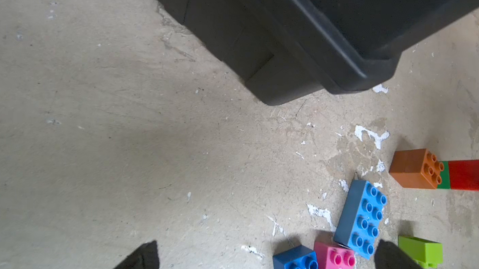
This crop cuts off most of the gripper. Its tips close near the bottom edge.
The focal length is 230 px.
Operator: The gripper tips — how far from the blue brick at x=296, y=262 (millimeters)? Leave out the unit.
Robot: 104
Operator: The gripper tips — how far from the orange brick at x=416, y=168 (millimeters)? Leave out the unit.
Robot: 229
Operator: The gripper tips — how far from the pink brick at x=336, y=260 (millimeters)? Leave out the unit.
Robot: 134
